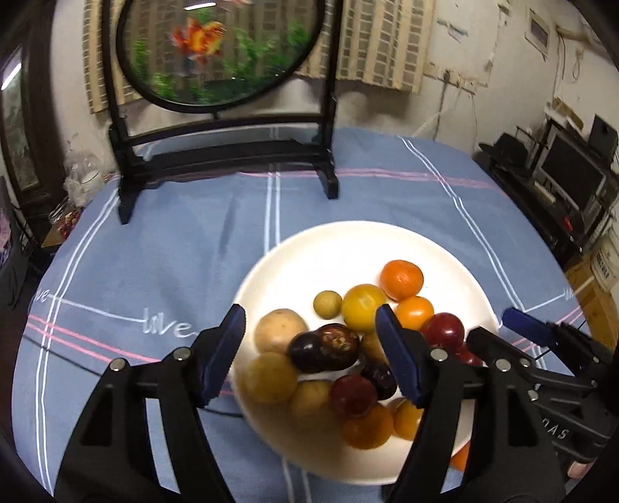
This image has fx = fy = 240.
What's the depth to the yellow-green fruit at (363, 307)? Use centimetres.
16.7 centimetres
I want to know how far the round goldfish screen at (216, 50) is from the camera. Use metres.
0.221 metres
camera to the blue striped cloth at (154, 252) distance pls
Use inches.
9.8 inches
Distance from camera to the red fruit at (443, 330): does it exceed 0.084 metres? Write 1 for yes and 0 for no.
1
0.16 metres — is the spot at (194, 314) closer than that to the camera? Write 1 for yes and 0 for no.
0
